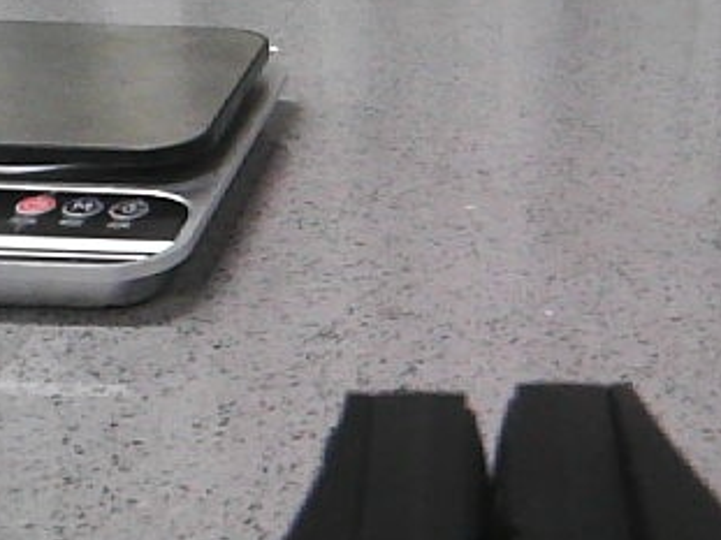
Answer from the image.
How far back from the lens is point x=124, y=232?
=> Approx. 35.5 cm
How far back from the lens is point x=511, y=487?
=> Approx. 9.5 cm
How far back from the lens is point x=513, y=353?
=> Approx. 33.0 cm
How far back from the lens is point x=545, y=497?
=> Approx. 9.3 cm
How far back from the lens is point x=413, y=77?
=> Approx. 56.2 cm
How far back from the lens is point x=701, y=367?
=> Approx. 32.2 cm
